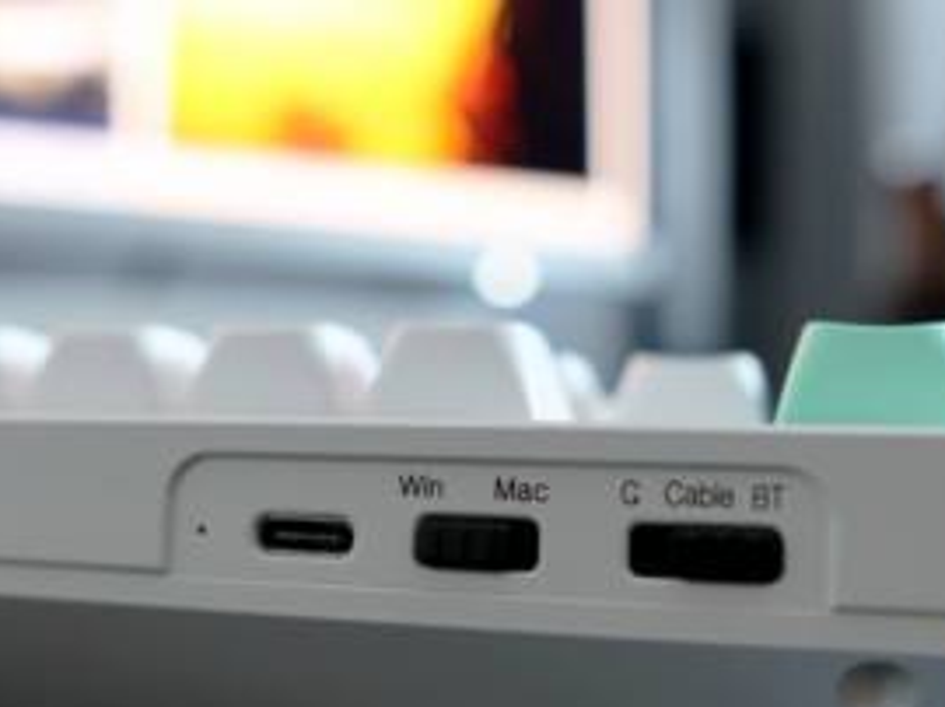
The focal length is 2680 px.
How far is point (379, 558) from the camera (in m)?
0.247
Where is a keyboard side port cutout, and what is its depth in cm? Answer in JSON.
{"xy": [306, 533], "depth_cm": 25.3}
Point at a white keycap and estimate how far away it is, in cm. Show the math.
Pixel: (470, 376)
Endpoints: (379, 372), (565, 386)
Size in the image = sqrt((565 - 379)^2 + (386 - 372)^2) = 187 px
True size: about 1.8 cm
Distance from the camera = focal length * true size / size in the image = 2680 * 1.8 / 187 = 25.8 cm
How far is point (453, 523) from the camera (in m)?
0.243
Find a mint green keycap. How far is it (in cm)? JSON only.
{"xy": [883, 376], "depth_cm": 24.0}
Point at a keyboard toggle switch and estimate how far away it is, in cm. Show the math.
Pixel: (477, 544)
Endpoints: (414, 540), (537, 547)
Size in the image = sqrt((537 - 414)^2 + (547 - 540)^2) = 123 px
True size: about 1.1 cm
Distance from the camera = focal length * true size / size in the image = 2680 * 1.1 / 123 = 24.0 cm
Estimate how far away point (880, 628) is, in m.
0.230
